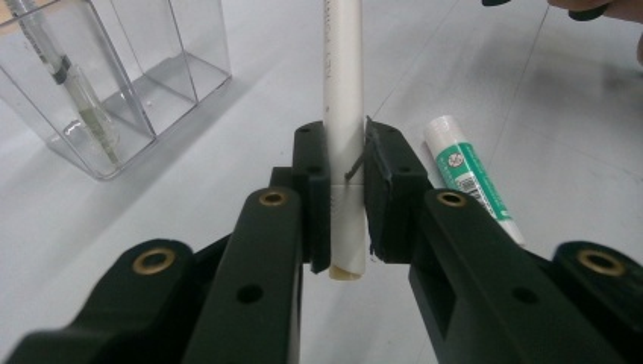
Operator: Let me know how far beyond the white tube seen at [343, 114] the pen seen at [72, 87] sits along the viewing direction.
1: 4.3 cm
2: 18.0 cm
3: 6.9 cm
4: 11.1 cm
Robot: 1: 4.3 cm
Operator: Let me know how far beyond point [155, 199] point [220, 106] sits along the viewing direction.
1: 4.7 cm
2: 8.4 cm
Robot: 1: 4.7 cm
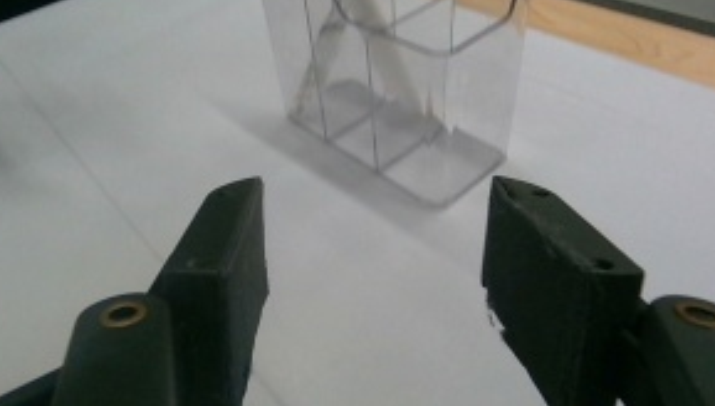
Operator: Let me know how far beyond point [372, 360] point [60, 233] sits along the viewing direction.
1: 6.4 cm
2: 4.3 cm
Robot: 1: 6.4 cm
